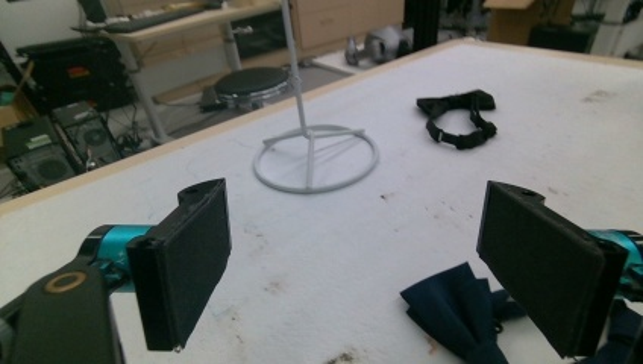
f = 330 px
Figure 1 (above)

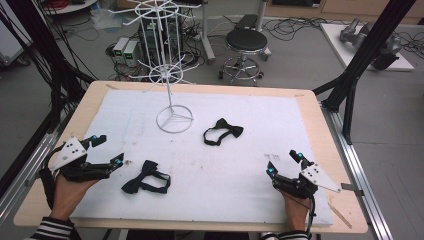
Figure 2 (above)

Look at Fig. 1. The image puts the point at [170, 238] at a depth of 0.07 m.
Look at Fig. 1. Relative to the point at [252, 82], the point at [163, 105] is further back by 1.07 m.
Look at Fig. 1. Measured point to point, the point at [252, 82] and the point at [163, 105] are 1.39 m apart.
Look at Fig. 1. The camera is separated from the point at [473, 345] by 0.17 m.
